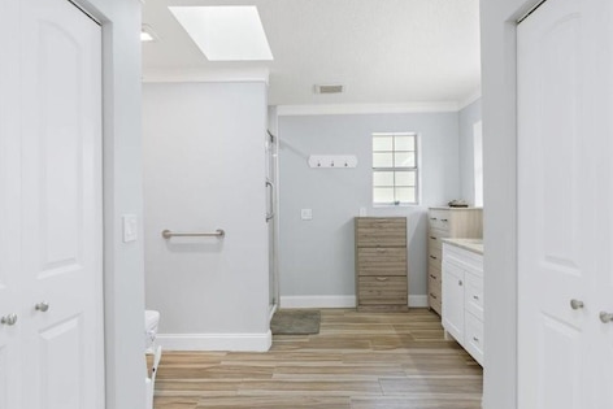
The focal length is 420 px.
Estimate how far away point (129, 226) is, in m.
1.979
